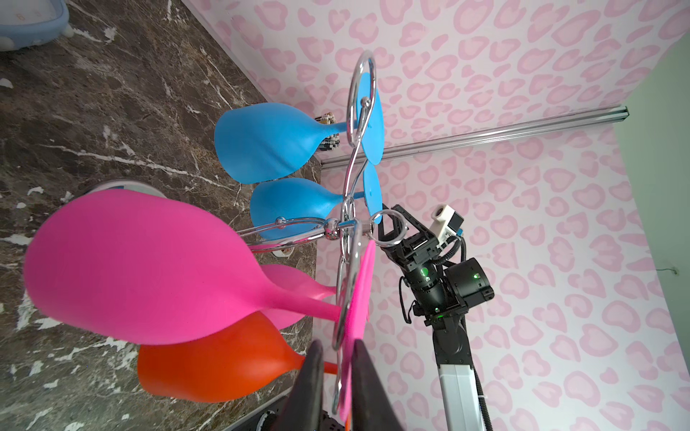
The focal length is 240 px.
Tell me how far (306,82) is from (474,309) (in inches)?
31.25

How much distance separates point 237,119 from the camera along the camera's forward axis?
0.25 metres

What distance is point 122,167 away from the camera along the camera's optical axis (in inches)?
13.13

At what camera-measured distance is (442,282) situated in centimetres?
44.7

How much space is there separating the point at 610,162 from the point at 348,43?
0.82 m

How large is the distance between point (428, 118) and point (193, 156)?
0.68 m

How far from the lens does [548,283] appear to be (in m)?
0.69

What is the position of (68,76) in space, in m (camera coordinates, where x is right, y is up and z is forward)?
(-0.320, 0.156, 0.289)

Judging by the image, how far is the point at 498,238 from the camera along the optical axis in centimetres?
76.2

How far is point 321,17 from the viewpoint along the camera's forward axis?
1.651 ft

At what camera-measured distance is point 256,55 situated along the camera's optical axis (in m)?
0.58

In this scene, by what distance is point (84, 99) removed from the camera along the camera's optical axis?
0.988 ft

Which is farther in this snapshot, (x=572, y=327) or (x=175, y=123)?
(x=572, y=327)

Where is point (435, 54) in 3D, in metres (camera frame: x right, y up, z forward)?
(0.238, 0.361, 0.577)

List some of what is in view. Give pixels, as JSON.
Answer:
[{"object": "chrome wine glass rack", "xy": [337, 226]}]

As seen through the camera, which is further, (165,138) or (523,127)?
(523,127)

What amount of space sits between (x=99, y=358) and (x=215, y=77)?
1.571 ft

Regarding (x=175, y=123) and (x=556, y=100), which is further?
(x=556, y=100)
